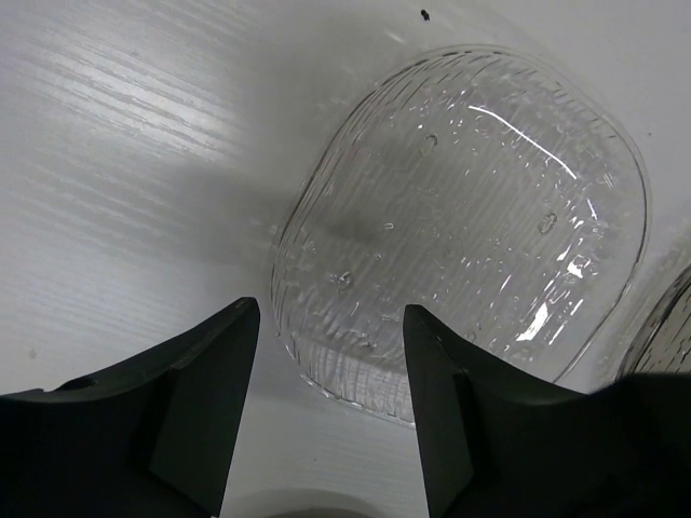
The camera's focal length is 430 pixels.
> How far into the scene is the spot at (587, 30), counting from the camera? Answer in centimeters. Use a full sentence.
From the viewpoint of this photo, the spot at (587, 30) is 15.9 centimeters away.
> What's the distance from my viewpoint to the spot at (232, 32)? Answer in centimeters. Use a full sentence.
Relative to the camera, the spot at (232, 32) sits at a depth of 13.9 centimeters.
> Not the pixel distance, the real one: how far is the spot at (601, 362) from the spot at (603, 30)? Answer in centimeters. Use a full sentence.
Taking depth into account, the spot at (601, 362) and the spot at (603, 30) are 15.4 centimeters apart.
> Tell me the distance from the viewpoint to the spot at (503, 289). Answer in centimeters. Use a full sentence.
The z-distance from the camera to the spot at (503, 289) is 19.1 centimeters.
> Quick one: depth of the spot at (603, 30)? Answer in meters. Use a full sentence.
From the lens, the spot at (603, 30) is about 0.160 meters away.
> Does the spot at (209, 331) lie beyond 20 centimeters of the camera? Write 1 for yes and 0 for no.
0
